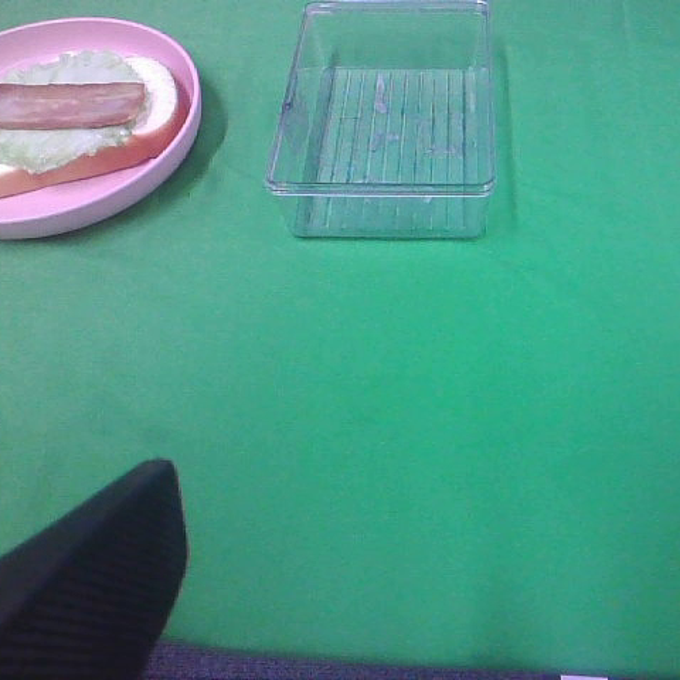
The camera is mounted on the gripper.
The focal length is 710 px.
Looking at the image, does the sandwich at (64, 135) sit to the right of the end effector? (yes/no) No
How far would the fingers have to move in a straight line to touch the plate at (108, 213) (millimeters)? 392 mm
